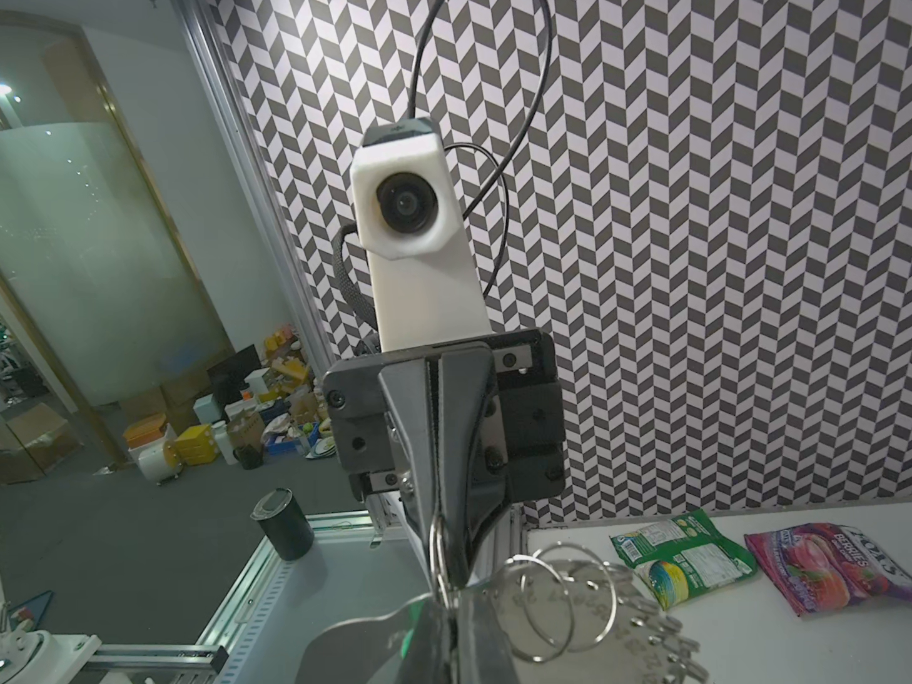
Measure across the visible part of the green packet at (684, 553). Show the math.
True size ≈ 12.0 cm
Endpoints: (671, 519), (700, 594)
Size in pixels = √((700 − 671)² + (594 − 519)²) = 80 px
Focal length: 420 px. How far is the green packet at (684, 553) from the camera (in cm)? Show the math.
Distance = focal length × true size / size in pixels = 420 × 12.0 / 80 = 63.0 cm
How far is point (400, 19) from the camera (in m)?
0.485
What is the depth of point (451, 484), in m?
0.123
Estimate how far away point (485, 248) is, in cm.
58.1
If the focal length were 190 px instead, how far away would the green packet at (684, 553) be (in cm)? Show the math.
Distance = focal length × true size / size in pixels = 190 × 12.0 / 80 = 28.5 cm
